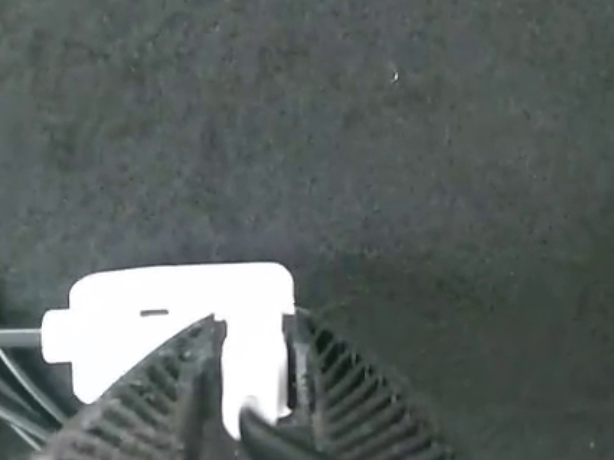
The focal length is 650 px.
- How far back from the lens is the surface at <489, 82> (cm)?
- 16.8 centimeters
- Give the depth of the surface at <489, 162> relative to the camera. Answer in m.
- 0.168 meters
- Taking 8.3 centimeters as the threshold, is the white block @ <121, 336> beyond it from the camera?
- yes
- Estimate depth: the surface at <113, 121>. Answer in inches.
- 6.4 inches
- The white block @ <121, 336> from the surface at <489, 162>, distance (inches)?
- 3.9 inches
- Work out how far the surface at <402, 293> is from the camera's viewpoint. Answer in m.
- 0.165 meters
